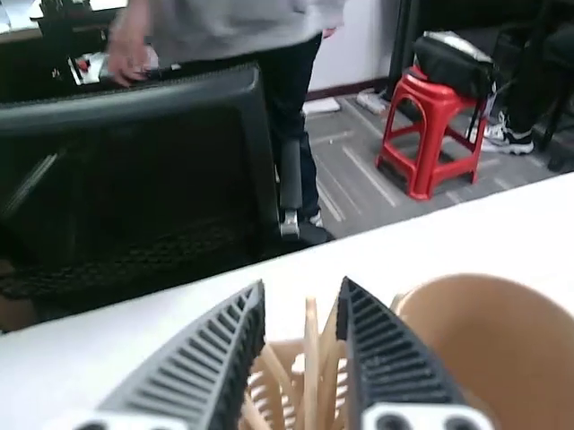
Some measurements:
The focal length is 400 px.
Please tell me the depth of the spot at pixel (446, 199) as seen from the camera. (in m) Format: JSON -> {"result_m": 1.78}
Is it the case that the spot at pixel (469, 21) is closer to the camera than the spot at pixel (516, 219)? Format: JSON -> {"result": false}
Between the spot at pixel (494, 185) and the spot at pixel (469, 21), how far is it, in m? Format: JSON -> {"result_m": 1.08}
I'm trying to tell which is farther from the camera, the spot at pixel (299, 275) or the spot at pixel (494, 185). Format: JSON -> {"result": "spot at pixel (494, 185)"}
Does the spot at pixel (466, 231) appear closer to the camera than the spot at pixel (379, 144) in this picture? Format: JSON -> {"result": true}
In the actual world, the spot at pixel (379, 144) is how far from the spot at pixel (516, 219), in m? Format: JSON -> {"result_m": 1.75}
